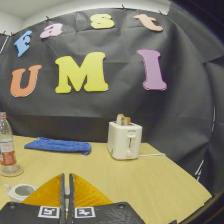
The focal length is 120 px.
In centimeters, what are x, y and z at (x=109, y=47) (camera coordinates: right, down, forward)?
(3.0, -52.9, 79.1)

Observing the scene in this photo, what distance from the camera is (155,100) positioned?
0.75m

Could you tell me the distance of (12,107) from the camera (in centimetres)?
82.9

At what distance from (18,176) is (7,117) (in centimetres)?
90.3

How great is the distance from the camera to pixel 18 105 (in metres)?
0.83

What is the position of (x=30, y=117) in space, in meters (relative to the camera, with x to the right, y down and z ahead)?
(-0.621, 0.033, 0.810)

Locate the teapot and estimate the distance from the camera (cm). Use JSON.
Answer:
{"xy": [22, 191], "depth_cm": 14.2}

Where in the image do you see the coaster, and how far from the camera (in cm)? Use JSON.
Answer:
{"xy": [19, 172], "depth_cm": 26.6}

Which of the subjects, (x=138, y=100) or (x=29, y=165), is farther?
(x=138, y=100)

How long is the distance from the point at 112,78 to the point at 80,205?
0.77 m

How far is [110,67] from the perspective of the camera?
0.77m

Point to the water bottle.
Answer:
(5, 145)

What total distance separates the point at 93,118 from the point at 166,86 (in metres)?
0.53

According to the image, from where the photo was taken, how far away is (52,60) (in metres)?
0.84

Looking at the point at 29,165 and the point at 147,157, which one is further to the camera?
the point at 147,157

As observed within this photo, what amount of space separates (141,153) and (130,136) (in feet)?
0.61

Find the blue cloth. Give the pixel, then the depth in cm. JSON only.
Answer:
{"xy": [57, 145], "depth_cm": 56.6}

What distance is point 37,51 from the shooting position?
34.73 inches

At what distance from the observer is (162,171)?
1.348 feet

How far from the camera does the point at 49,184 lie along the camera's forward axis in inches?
3.53

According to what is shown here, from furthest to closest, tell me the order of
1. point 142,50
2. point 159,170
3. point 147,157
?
1. point 142,50
2. point 147,157
3. point 159,170
